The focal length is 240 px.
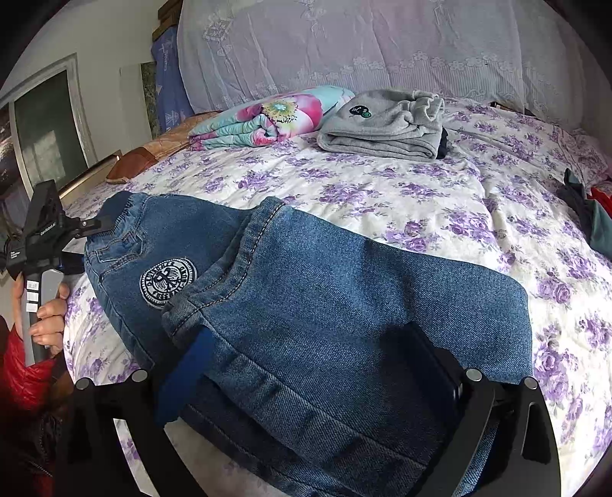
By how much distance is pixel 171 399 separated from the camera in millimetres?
62

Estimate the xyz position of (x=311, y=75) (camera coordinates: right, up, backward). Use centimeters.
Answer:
(1.6, 69.6, -68.5)

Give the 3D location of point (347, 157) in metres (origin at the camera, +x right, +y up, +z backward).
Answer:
(0.072, 0.186, -0.393)

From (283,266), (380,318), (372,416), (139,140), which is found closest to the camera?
(372,416)

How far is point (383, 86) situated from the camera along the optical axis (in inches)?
23.91

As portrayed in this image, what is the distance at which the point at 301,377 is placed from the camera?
3.65 inches

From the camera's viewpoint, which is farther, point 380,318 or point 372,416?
point 380,318

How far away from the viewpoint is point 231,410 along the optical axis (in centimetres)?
9.1

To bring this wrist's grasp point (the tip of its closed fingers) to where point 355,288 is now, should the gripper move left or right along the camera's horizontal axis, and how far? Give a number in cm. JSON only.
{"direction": "right", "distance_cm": 2.4}

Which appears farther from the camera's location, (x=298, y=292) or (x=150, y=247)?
(x=150, y=247)

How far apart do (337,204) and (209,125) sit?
576 millimetres

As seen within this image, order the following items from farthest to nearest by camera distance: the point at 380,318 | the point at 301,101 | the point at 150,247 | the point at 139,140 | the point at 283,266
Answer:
1. the point at 139,140
2. the point at 301,101
3. the point at 150,247
4. the point at 283,266
5. the point at 380,318

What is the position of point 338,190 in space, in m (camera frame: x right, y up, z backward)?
(0.040, 0.091, -0.292)

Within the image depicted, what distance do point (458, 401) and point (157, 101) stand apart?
1.953 meters

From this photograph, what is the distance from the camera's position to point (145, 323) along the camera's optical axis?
0.131 metres

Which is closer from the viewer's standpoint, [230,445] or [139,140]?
[230,445]

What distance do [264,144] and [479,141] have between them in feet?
1.738

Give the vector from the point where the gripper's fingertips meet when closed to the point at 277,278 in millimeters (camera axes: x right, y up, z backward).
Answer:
(-17, 27, -2)

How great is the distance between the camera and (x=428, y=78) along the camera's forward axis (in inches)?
19.26

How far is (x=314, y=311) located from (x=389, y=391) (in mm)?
54

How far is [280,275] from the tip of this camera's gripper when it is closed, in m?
0.033

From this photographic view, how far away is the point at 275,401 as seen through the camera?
0.086 m

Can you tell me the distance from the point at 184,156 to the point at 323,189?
1.745ft

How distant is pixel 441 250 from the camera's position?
17.9cm

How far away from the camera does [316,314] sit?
116mm

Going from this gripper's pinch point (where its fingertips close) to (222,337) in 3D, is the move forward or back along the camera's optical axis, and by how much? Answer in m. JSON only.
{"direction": "back", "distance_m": 0.022}

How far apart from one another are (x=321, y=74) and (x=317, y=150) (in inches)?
20.04
